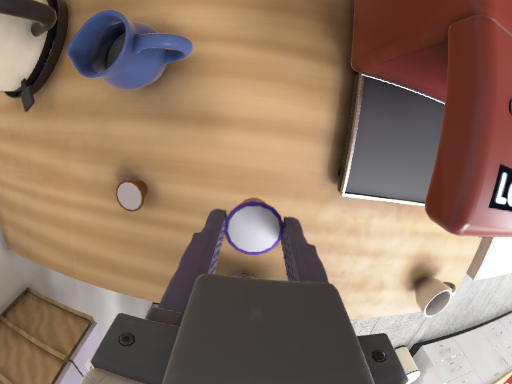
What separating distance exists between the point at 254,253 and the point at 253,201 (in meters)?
0.038

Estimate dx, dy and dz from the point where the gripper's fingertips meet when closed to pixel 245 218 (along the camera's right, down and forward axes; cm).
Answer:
(-0.5, -0.5, -1.3)

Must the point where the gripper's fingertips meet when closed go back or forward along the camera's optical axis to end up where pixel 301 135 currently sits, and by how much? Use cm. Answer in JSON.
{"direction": "forward", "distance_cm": 9.6}

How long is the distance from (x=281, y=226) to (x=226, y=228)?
37 mm

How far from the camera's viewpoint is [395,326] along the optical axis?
1.596 metres

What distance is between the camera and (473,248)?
316 millimetres

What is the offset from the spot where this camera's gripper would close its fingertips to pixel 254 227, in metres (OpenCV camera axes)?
(0.000, 0.001, -0.011)

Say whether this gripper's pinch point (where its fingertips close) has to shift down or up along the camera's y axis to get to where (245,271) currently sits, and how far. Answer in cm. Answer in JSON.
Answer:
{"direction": "down", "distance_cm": 8.8}

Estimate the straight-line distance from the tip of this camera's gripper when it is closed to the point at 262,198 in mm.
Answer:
121

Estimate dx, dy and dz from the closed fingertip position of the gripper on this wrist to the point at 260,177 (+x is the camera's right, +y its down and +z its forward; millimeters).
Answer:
(7, -39, 112)

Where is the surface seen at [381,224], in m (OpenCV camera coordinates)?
(0.174, 0.045, 0.298)

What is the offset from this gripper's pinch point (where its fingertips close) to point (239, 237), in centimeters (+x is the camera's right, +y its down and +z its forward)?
(-1.0, 0.8, -0.9)

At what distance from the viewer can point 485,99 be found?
6.4cm

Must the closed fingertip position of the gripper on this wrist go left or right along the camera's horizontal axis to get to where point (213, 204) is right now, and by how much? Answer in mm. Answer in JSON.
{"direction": "left", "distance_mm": 51}

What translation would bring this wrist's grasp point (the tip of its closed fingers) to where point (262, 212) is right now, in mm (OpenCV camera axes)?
(6, -9, -14)

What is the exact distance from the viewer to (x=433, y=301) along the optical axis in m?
0.312

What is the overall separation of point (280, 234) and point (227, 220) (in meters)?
0.037

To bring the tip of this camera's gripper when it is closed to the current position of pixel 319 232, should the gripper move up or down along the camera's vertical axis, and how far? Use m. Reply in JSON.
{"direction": "down", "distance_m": 0.030}

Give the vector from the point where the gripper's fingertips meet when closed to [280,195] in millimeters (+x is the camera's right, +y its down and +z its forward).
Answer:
(31, -18, 118)

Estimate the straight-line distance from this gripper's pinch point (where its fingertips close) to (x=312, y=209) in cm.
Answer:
14.3
